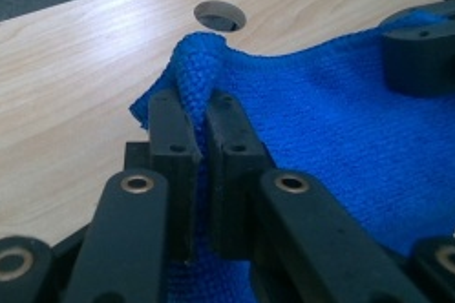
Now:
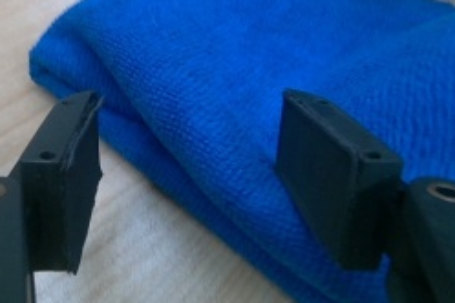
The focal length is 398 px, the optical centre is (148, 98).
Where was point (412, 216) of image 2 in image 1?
on the gripper
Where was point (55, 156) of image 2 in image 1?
on the gripper
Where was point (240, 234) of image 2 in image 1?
out of view
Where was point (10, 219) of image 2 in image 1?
on the gripper
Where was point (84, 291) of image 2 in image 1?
out of view
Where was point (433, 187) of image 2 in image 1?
on the gripper
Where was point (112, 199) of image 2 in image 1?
out of view
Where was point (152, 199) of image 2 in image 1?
out of view
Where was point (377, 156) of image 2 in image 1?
on the gripper
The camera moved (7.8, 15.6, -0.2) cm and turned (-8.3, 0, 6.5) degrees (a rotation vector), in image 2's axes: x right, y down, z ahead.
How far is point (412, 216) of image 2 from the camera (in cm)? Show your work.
Same point in image 1: it moves with the camera, so can't triangulate
Depth by eye ≈ 6.2 cm
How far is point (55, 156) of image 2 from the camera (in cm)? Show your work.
Same point in image 1: it moves with the camera, so can't triangulate
Depth by eye ≈ 7.3 cm
